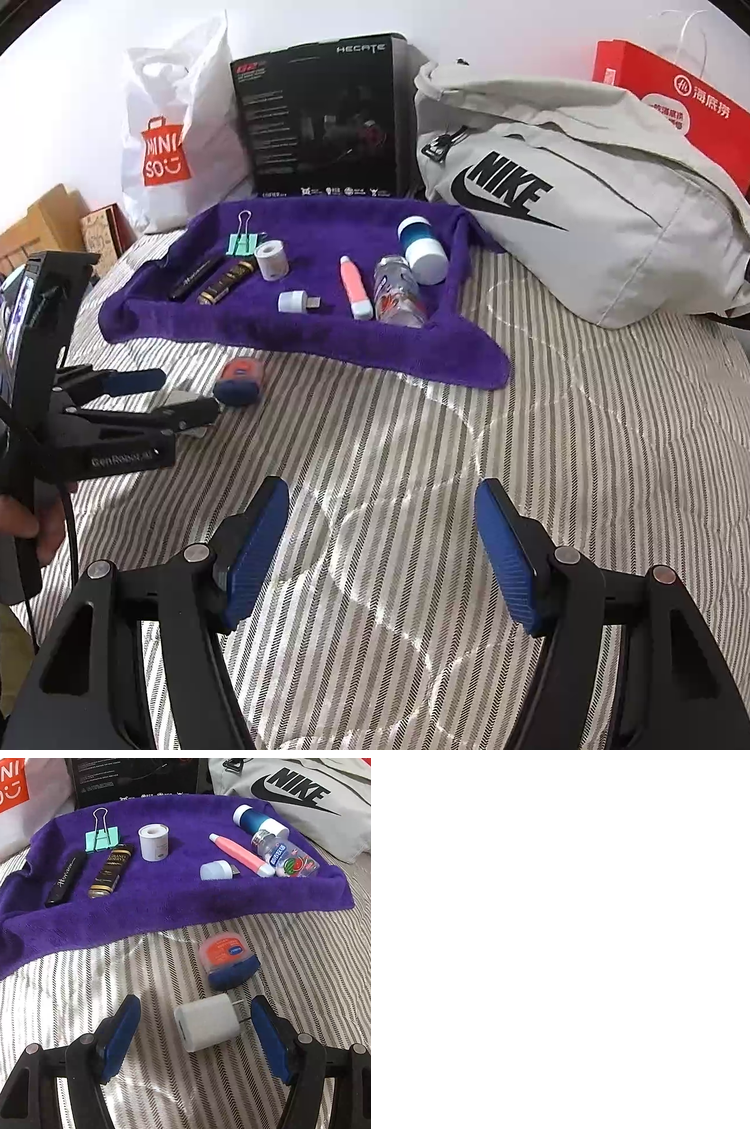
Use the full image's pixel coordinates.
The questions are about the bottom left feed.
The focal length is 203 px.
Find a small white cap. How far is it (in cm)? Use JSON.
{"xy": [216, 870], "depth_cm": 16.2}
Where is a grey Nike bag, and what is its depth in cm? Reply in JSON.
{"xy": [307, 793], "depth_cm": 20.2}
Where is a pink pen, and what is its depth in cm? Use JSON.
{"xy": [239, 854], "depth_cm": 19.5}
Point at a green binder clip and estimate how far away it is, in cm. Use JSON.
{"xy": [101, 837], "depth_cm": 19.2}
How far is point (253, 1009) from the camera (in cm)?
10.8
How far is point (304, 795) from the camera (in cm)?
20.6
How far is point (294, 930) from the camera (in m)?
0.167
